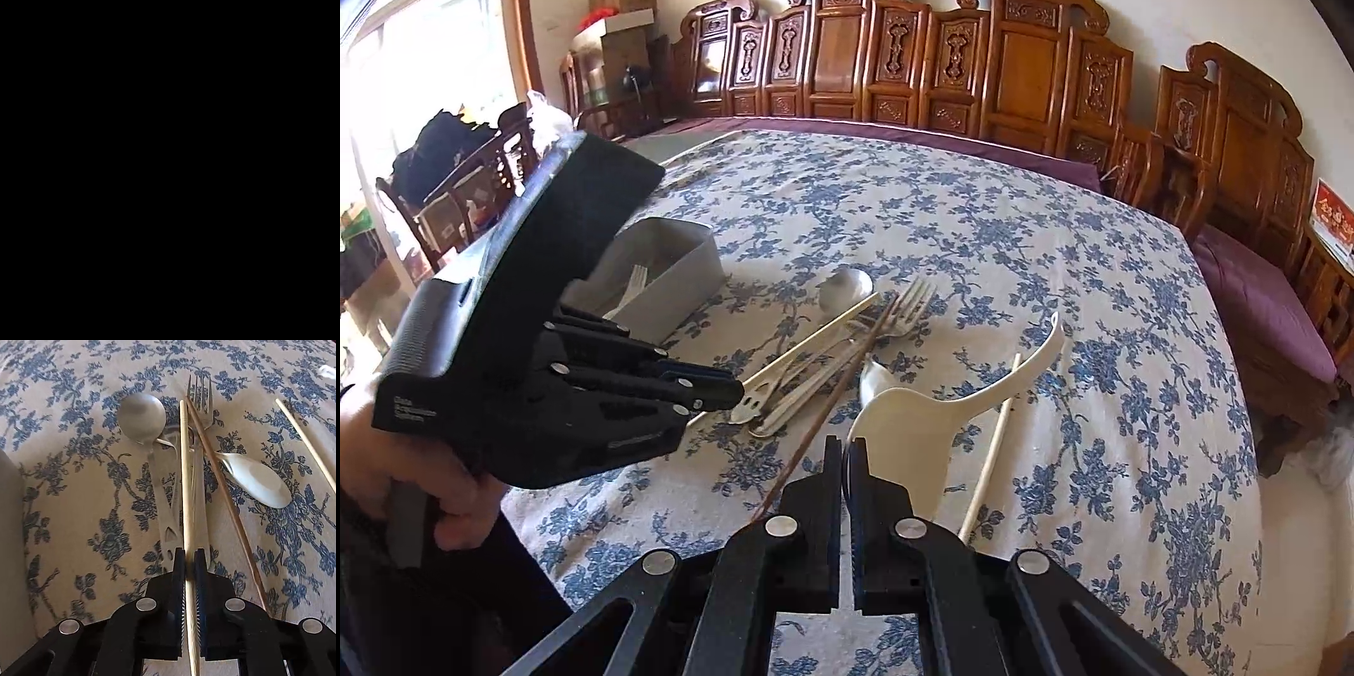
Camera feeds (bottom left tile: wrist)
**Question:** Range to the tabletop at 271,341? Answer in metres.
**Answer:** 0.335 metres.

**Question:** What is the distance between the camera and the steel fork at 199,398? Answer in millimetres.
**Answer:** 248 millimetres.

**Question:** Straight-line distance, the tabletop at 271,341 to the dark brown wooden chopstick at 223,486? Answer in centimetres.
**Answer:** 30.3 centimetres.

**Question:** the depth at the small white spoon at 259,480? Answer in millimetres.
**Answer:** 183 millimetres.

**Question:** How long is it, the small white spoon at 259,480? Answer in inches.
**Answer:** 2.5 inches.

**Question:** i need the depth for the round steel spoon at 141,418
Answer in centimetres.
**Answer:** 20.6 centimetres.

